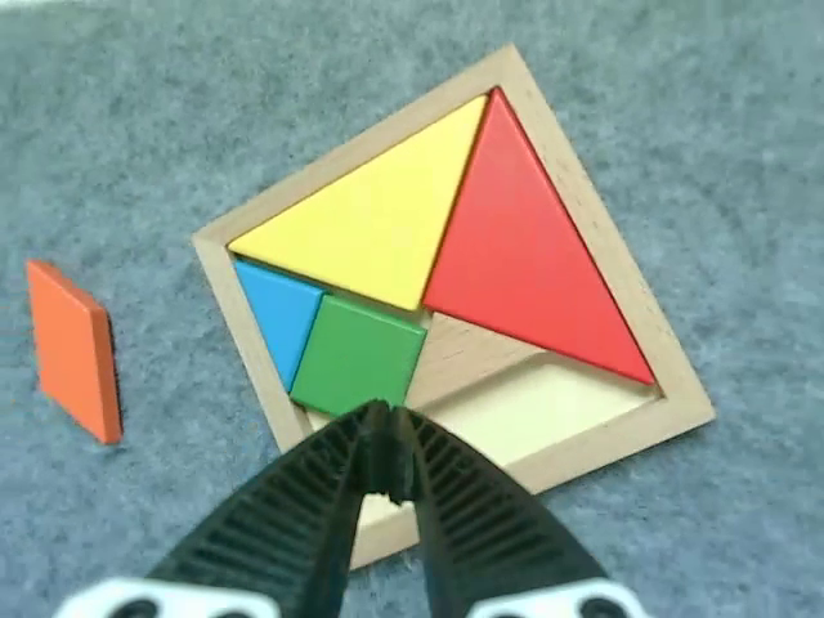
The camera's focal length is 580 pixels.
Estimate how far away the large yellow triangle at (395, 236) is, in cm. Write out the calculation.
True size ~ 4.2 cm
Opposite edges: (356, 170), (424, 286)
Size in the image = sqrt((424 - 356)**2 + (286 - 170)**2) = 134 px
Distance = focal length * true size / size in the image = 580 * 4.2 / 134 = 18.2 cm
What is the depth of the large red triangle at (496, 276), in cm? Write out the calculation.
True size ~ 4.6 cm
Opposite edges: (434, 310), (577, 234)
Size in the image = sqrt((577 - 434)**2 + (310 - 234)**2) = 162 px
Distance = focal length * true size / size in the image = 580 * 4.6 / 162 = 16.5 cm
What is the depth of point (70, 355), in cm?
20.4
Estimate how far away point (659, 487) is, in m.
0.163
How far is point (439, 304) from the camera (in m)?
0.170
